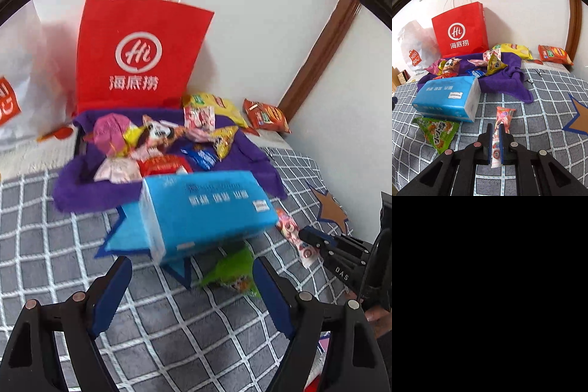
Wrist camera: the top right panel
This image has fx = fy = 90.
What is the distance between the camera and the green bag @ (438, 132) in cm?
14.1 centimeters

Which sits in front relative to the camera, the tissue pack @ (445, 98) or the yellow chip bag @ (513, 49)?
The tissue pack

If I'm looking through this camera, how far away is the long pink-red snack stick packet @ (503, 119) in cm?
15.6 centimeters

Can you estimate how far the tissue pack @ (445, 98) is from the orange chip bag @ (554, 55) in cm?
46.6 centimeters

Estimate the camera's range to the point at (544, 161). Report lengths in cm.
5.0 centimeters

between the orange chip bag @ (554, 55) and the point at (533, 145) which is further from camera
The orange chip bag @ (554, 55)

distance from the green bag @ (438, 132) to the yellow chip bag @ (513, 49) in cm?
40.0 centimeters

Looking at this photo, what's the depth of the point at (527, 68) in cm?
29.7 centimeters

